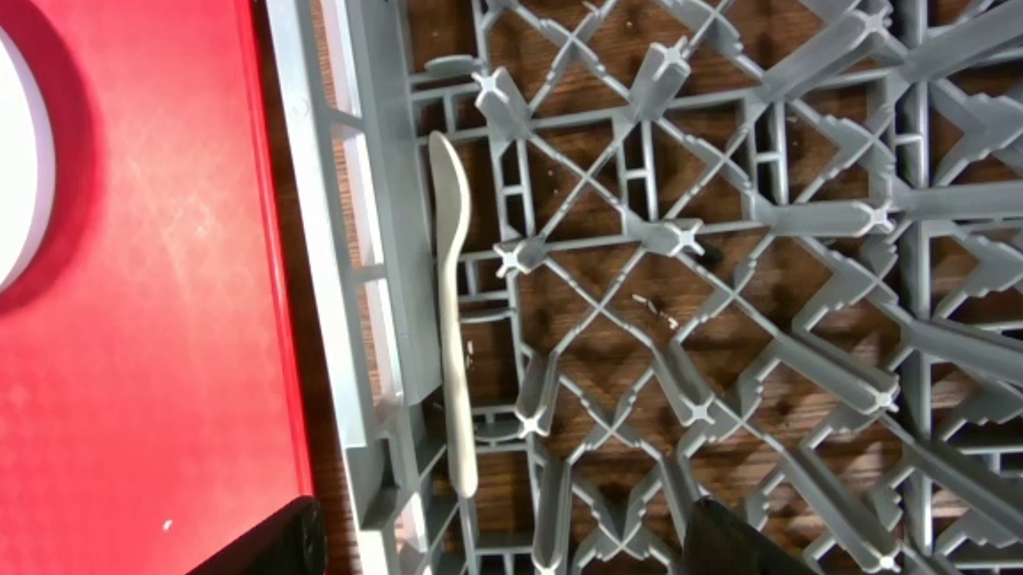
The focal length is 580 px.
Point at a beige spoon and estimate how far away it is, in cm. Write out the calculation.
Position in the image: (452, 316)
Edges: (448, 140), (469, 498)
Size in the image = √((469 - 448)² + (498 - 140)²) = 359 px
Physical size ≈ 15.7 cm
Distance = focal length · physical size / size in the image = 580 · 15.7 / 359 = 25.4 cm
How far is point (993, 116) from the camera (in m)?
0.210
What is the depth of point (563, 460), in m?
0.274
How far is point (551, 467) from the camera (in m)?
0.268
